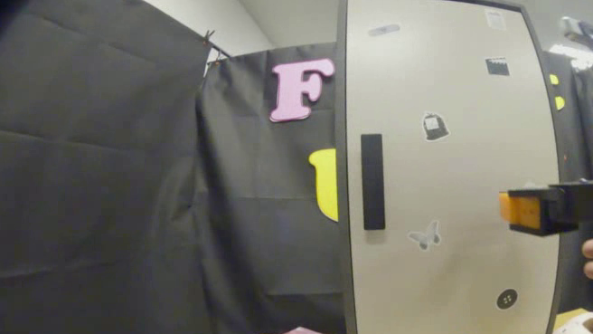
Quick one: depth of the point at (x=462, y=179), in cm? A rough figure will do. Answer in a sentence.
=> The range from the camera to the point at (x=462, y=179) is 38 cm.
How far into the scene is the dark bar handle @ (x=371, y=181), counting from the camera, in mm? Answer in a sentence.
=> The range from the camera to the dark bar handle @ (x=371, y=181) is 405 mm.
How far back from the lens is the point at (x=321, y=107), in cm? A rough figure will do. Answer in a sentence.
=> The estimated depth of the point at (x=321, y=107) from the camera is 121 cm.
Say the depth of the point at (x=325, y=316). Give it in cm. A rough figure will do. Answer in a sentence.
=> From where the picture was taken, the point at (x=325, y=316) is about 96 cm away.
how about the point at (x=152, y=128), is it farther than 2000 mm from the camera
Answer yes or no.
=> no
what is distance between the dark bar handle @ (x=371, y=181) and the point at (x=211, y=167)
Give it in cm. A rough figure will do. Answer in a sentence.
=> The dark bar handle @ (x=371, y=181) and the point at (x=211, y=167) sit about 92 cm from each other.
